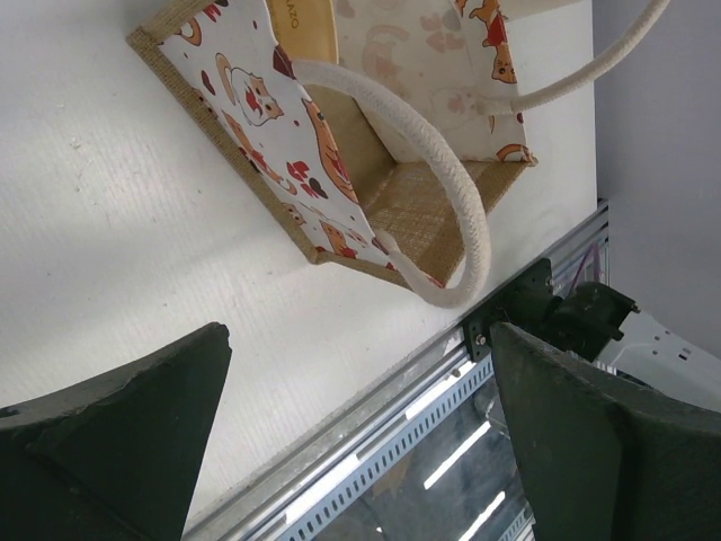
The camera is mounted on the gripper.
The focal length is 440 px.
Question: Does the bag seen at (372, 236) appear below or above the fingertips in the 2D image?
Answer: above

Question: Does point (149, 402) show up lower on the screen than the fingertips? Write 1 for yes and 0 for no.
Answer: 1

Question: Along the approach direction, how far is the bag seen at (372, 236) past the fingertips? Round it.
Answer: roughly 4 in

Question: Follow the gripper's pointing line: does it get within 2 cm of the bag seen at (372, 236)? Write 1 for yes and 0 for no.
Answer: 0

